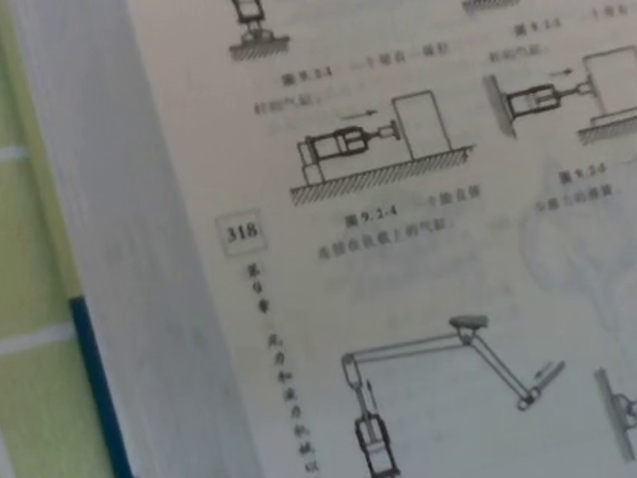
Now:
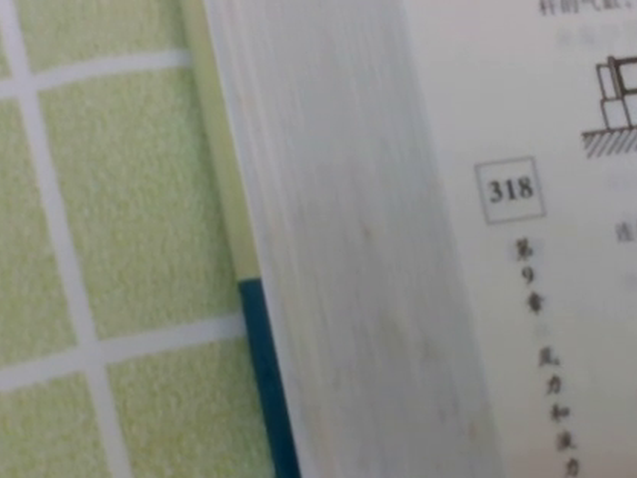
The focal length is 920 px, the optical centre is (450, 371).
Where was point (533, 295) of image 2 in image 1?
[262, 301]
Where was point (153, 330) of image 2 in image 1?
[10, 338]
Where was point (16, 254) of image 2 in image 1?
out of view
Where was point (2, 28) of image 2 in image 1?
out of view
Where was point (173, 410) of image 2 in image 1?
[27, 391]
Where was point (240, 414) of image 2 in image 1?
[75, 391]
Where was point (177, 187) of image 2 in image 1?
[22, 239]
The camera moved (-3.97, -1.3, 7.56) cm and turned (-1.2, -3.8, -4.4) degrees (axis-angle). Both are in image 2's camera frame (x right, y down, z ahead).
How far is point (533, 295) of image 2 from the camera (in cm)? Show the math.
In image 1: (262, 301)
Lens distortion: small
Corrected for the turn = (262, 301) rotated by (1.2, 3.8, 4.4) degrees = (331, 271)
Disparity in x = 331 - 533 = -202 px
Pixels from centre = 331 - 450 = -119 px
Depth = (focal length * move right - pixels from centre * move ahead) / disparity = (920 * (-3.97) - (-119) * 7.56) / (-202) = (-3652.4 - (-899.64)) / (-202) = -2752.76 / (-202) = 13.6 cm
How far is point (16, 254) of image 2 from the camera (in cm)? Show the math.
In image 1: out of view, so can't triangulate
Estimated depth ≈ 14.7 cm
